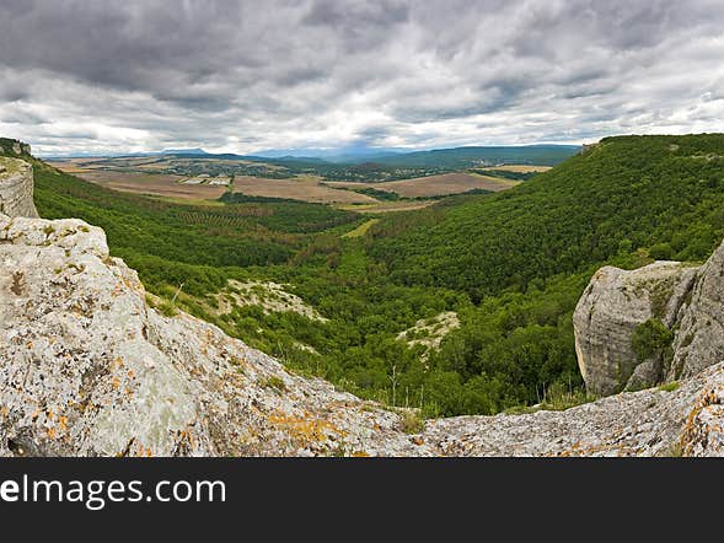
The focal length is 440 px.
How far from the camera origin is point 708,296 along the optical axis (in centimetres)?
2001

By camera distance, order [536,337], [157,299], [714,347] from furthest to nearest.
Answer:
[536,337] > [714,347] > [157,299]

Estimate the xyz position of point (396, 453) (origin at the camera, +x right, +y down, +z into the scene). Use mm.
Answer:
(912, 4735, 11383)

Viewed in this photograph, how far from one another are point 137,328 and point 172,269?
5294cm

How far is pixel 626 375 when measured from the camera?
2411cm

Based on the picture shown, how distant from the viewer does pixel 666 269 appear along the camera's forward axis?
27.5m

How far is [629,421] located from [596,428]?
32.3 inches

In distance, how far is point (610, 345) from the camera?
25.4 m

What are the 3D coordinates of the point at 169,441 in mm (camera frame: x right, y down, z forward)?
(-3671, 3252, 8528)

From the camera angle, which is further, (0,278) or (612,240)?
(612,240)

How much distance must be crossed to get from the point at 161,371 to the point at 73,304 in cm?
309

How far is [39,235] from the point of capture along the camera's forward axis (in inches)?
547

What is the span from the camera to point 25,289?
11.3 metres

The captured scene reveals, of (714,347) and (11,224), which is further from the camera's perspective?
(714,347)

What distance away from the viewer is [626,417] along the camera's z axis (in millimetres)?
11594

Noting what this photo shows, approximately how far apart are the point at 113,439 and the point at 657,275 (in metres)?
29.9

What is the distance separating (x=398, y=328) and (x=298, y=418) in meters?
61.6

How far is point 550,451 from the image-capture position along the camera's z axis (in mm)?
11032

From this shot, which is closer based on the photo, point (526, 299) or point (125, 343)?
point (125, 343)

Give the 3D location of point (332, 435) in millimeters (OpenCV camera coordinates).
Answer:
(-754, 4300, 11556)

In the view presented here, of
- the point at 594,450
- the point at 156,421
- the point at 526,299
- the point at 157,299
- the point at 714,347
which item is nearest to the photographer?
the point at 156,421

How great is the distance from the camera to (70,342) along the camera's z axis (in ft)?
31.6
